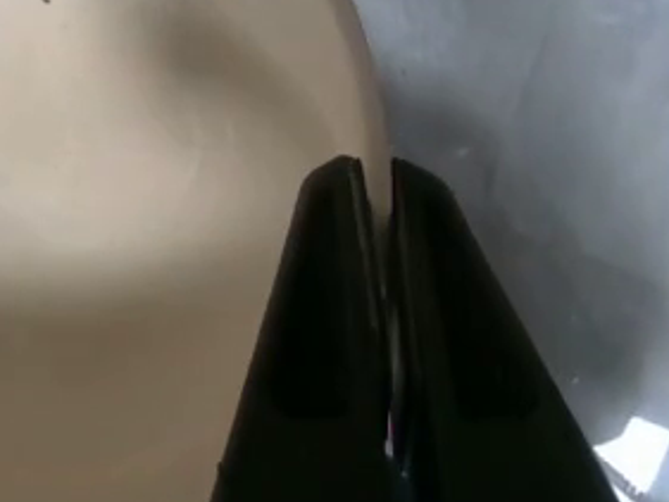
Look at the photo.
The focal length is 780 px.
ok so the spot at column 617, row 405 and the spot at column 174, row 231, which one is further away from the camera in this shot
Reply in plain English.

The spot at column 617, row 405 is the farther one.

How far from the camera would you say the spot at column 39, row 60 is, in cm? A rough figure will do. Reply in plain English.

About 18 centimetres.

Tell me how far into the scene the spot at column 124, row 89 sits, measured from the camera. Use cm. A rough figure will do. Reply in plain English.

Maybe 18 centimetres.

distance from camera to the spot at column 148, row 55, in cm? A rough figure will do. Reply in plain English.

Estimated at 17 centimetres.

Could you estimate how far the spot at column 160, row 446 is from the camera, in cm? A rough figure will do. Reply in plain English.

Its depth is about 17 centimetres.

Estimate the distance between the camera and the spot at column 536, row 208. Use cm. A rough figure will do. Reply in plain English.

Roughly 69 centimetres from the viewpoint.

